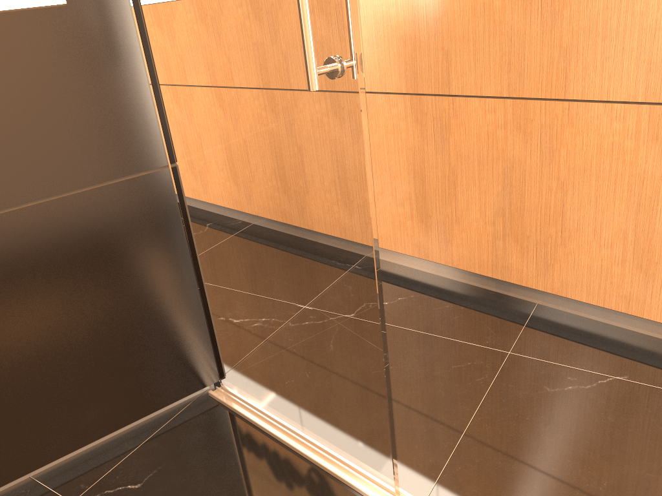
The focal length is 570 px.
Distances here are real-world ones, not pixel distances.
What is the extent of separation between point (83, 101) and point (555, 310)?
2.06 meters

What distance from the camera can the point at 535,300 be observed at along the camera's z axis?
262 centimetres

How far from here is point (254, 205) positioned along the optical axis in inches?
64.6

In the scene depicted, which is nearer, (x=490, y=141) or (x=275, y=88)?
(x=275, y=88)

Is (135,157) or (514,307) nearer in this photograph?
(135,157)

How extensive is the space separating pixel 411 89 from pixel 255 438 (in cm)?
162

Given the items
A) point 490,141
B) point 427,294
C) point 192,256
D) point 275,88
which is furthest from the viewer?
point 427,294

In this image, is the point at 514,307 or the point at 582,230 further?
the point at 514,307

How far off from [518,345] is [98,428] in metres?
1.63

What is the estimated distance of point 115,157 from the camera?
5.89 feet

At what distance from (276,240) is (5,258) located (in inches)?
31.8

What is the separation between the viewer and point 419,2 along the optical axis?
2399mm

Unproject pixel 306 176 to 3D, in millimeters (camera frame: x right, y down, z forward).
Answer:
(-62, -179, 1438)

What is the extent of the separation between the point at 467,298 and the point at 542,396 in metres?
0.74

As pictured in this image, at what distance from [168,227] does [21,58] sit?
66 centimetres

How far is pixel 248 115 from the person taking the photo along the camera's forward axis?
151 centimetres

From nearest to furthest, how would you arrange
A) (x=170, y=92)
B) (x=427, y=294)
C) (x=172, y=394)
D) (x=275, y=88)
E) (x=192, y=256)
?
(x=275, y=88), (x=170, y=92), (x=192, y=256), (x=172, y=394), (x=427, y=294)

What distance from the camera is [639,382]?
2061 millimetres

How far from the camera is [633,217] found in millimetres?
2121

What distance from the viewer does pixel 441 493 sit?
5.63 ft

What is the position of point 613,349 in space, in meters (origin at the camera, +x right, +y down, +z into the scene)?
(1.11, 0.40, 2.25)

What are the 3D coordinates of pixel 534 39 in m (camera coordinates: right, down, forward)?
(0.76, -0.78, 2.13)

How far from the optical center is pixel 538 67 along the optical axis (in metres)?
2.16
